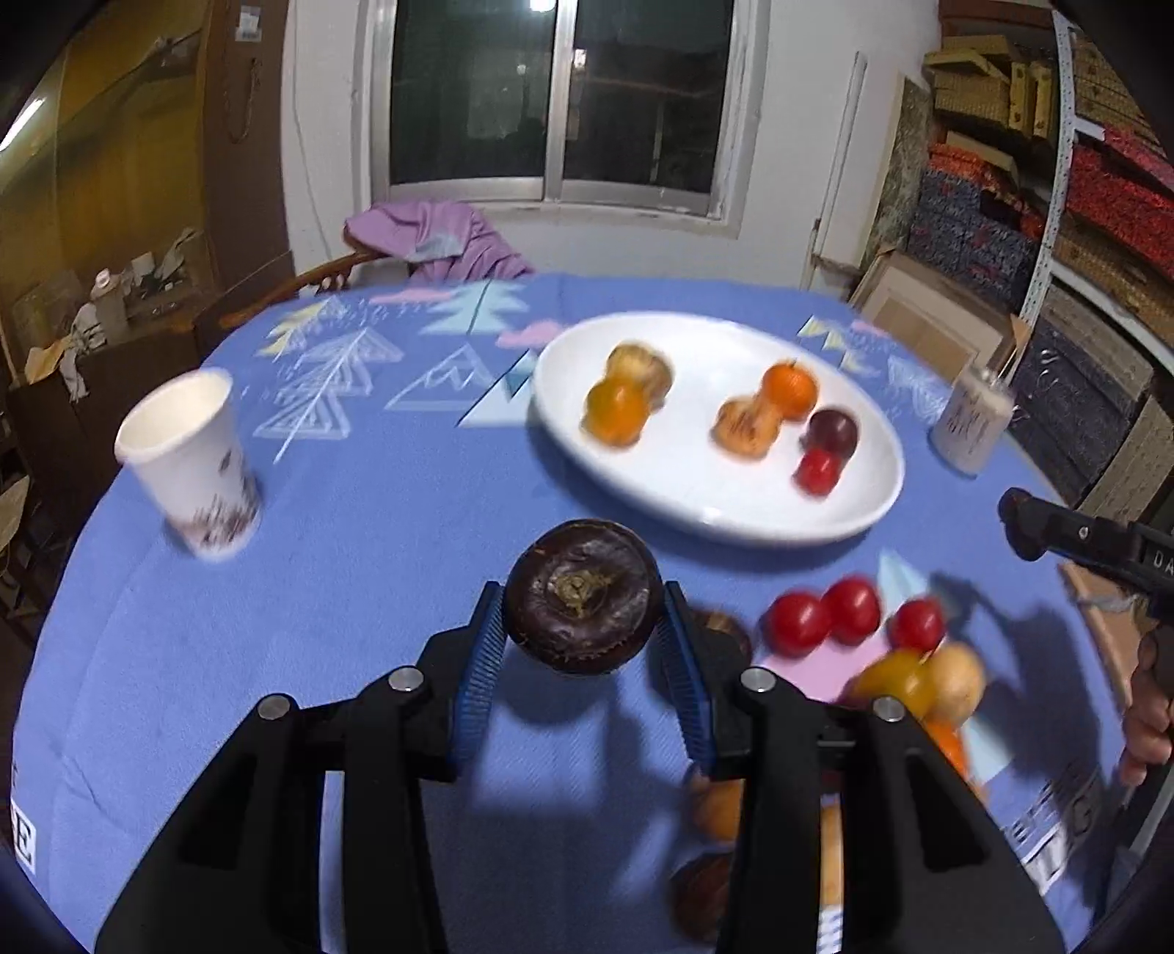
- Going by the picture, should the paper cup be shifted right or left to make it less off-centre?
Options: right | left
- right
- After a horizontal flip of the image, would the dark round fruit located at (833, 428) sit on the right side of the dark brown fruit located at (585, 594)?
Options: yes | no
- no
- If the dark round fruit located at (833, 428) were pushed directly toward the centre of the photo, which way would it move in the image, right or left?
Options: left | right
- left
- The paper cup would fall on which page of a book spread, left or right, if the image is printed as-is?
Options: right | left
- left
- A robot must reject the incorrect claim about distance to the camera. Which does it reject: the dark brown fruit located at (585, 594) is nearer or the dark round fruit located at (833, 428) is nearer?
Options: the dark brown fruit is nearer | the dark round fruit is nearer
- the dark round fruit is nearer
